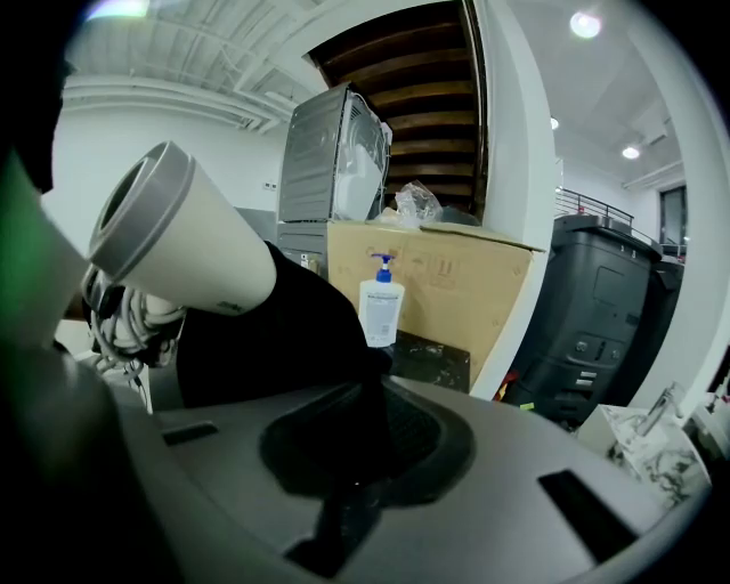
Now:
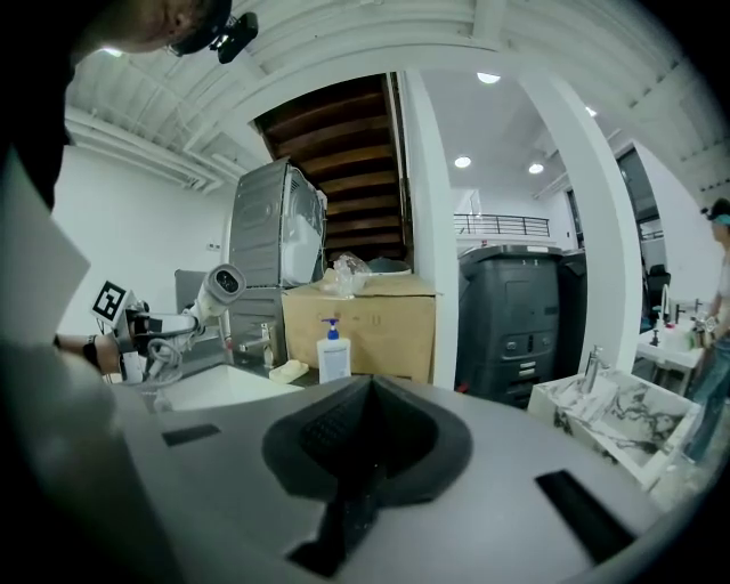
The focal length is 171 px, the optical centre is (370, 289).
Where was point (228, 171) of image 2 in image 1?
[284, 109]
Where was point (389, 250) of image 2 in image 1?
[457, 203]
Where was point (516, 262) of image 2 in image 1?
[613, 246]
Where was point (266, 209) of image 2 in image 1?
[321, 137]
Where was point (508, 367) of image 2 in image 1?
[567, 370]
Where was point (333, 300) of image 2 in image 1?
[391, 232]
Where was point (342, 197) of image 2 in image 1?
[409, 137]
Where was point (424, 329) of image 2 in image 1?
[507, 294]
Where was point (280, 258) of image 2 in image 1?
[333, 190]
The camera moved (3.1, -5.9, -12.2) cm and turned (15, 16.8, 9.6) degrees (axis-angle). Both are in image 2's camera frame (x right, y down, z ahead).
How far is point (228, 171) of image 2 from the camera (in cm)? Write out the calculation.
Same point in image 1: (284, 109)
Lens distortion: too large to triangulate
Depth by eye ≈ 150.4 cm
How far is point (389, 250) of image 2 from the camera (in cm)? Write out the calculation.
Same point in image 1: (457, 203)
Lens distortion: too large to triangulate
Depth by eye ≈ 251.4 cm
